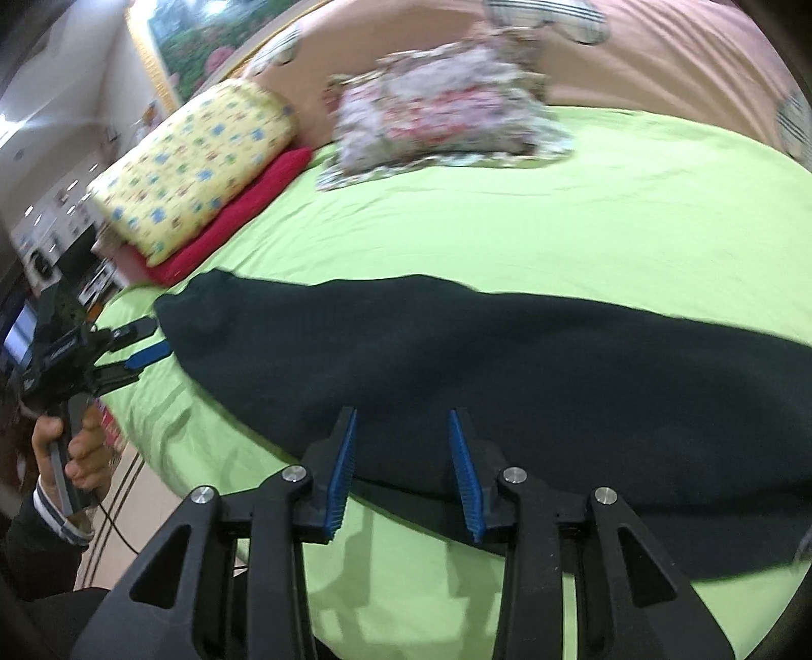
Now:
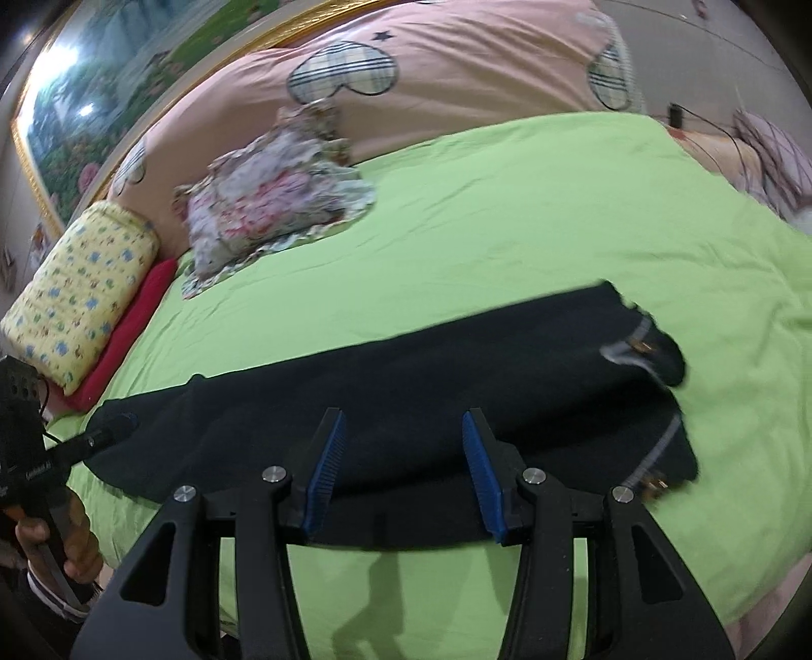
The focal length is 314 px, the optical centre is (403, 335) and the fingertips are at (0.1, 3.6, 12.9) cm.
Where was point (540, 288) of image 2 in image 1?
[766, 322]
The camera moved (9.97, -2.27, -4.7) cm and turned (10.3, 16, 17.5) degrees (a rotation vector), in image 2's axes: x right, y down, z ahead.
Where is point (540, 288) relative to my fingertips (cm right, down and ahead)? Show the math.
In image 1: (766, 322)
Lens distortion: too large to triangulate
Depth ≈ 22.9 cm
Right of the camera ≈ 10.8 cm
Down from the camera ≈ -3.7 cm
From the fingertips = (right, down, depth) − fingertips = (10.8, -3.7, 22.9) − (0.1, 3.6, 12.9) = (10.7, -7.3, 10.0) cm
Between the fingers? no
